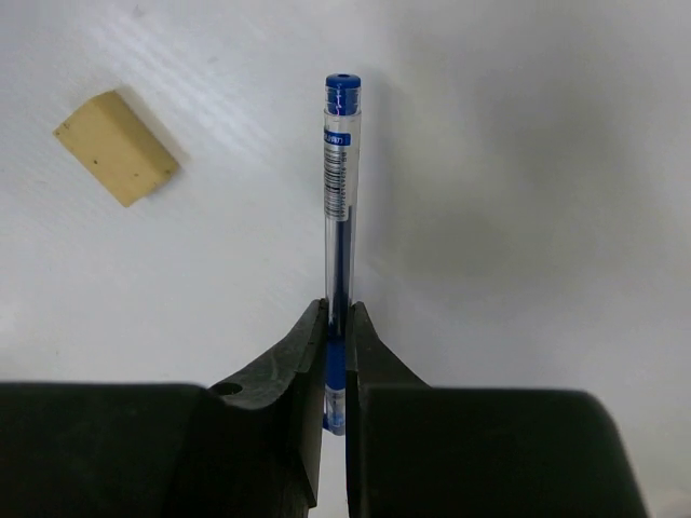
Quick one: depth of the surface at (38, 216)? ~6.6 inches
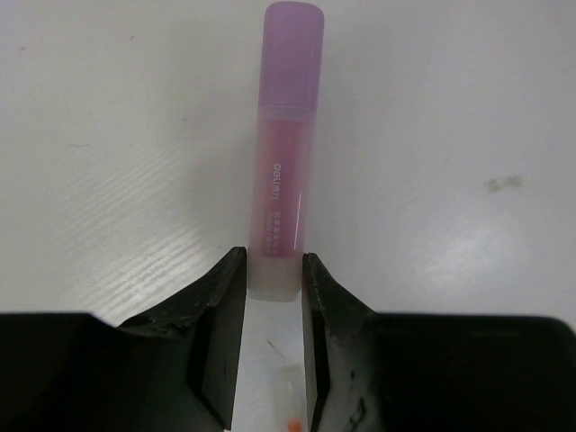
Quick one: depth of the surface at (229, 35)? ~7.5 inches
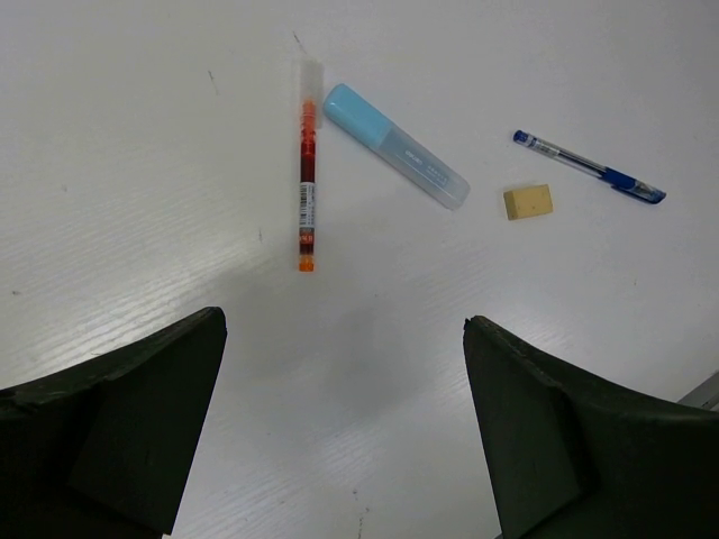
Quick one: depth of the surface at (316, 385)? ~11.4 inches
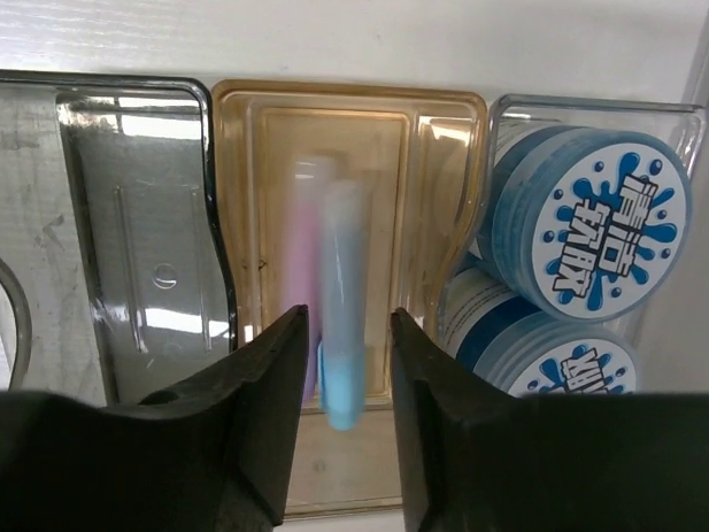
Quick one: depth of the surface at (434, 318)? ~7.0 inches
